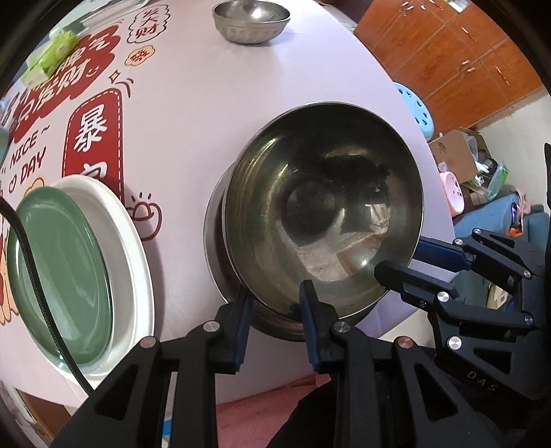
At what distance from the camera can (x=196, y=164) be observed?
0.603 ft

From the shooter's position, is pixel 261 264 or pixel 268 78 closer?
pixel 261 264

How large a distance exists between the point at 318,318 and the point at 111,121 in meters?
0.281

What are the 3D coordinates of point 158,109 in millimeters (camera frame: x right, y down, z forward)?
(-129, -139, 181)

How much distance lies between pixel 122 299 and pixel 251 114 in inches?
8.88

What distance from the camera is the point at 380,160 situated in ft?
0.400

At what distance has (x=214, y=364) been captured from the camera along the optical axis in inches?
2.58

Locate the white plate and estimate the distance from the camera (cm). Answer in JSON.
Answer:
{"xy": [127, 241], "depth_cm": 14.6}

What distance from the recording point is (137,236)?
0.489ft

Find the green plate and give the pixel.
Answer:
(62, 272)

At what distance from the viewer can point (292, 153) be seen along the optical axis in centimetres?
12.4

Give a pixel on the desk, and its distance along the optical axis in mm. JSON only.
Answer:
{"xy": [193, 114], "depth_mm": 188}

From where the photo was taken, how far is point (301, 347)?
7.24 inches

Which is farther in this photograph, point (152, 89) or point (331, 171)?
point (152, 89)

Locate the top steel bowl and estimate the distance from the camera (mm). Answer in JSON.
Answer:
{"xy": [320, 210], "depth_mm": 153}

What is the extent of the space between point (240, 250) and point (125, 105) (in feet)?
0.782

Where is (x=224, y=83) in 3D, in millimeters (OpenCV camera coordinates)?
(-59, -177, 200)

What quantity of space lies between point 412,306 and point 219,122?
0.311 meters

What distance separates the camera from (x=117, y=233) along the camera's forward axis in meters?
0.147

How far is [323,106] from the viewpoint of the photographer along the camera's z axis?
96 millimetres

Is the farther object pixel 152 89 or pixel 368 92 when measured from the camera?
pixel 368 92
